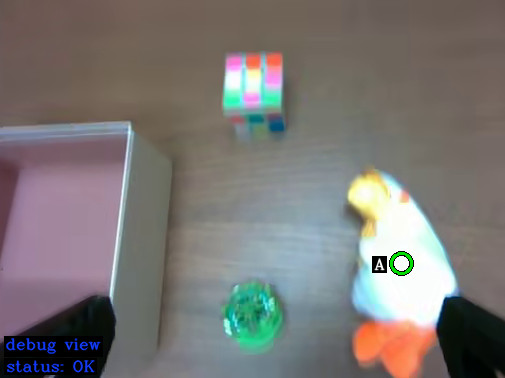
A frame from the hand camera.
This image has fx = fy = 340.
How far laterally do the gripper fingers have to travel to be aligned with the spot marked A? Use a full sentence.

To be in line with the spot marked A, the fingertips should slide 10.2 cm to the right.

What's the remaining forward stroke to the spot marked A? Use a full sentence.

Counting only the direction the gripper points, the spot marked A is ahead of the jaw tips by 14.8 cm.

